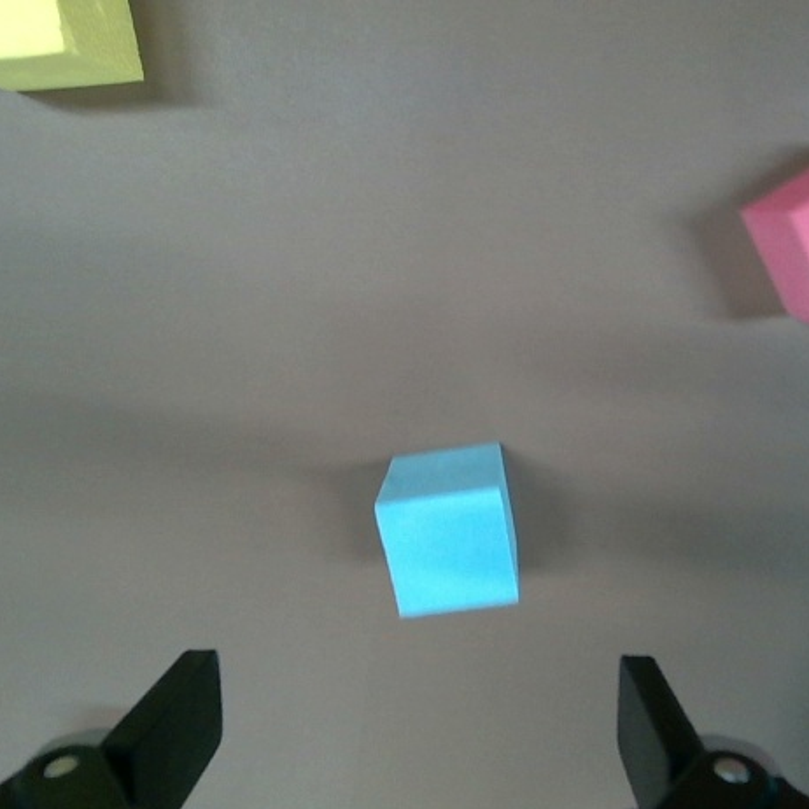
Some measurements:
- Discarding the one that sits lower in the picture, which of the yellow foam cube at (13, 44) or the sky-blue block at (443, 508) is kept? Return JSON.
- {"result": "the yellow foam cube"}
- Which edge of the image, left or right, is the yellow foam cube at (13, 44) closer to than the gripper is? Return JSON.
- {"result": "left"}
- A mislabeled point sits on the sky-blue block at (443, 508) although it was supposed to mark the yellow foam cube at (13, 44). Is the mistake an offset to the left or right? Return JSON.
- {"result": "right"}
